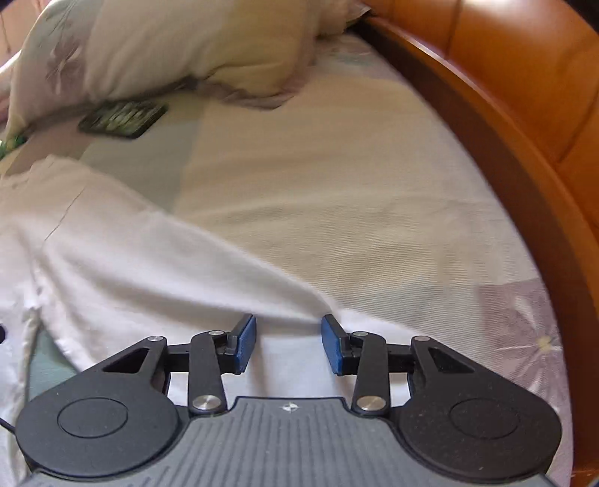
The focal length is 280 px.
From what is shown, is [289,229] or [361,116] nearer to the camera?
[289,229]

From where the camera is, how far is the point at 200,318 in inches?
6.33

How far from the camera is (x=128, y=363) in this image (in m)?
0.074

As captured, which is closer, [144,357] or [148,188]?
[144,357]

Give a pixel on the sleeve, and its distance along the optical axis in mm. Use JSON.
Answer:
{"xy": [150, 262], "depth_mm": 184}

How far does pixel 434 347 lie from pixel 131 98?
1.569 ft

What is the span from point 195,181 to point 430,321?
0.713ft

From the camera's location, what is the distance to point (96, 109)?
0.327 metres

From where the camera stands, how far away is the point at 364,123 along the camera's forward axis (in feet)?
0.901

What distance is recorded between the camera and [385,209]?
0.207m

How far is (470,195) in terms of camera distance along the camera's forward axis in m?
0.220

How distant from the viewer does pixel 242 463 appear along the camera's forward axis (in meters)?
0.040

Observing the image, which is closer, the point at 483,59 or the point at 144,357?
the point at 144,357

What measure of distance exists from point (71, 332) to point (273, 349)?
151 millimetres

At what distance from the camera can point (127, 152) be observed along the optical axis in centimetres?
27.4

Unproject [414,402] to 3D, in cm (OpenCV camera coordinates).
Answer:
(2.9, 3.4, 5.4)

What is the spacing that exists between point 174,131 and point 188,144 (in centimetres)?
4.3

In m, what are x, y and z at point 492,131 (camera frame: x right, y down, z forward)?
(0.218, -0.136, 0.218)
